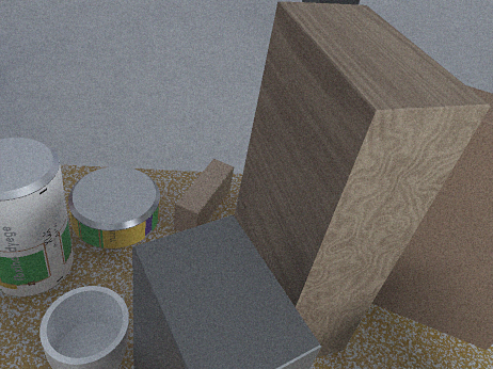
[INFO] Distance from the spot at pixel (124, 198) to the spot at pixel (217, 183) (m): 0.093 m
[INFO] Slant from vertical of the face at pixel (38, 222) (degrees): 0 deg
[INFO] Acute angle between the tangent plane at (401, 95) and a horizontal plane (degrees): 0 deg
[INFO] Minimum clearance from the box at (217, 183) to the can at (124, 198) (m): 0.016 m
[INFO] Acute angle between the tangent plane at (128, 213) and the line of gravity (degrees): 90 deg
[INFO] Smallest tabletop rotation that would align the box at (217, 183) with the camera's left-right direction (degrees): 66 deg
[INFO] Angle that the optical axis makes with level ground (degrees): 43 deg
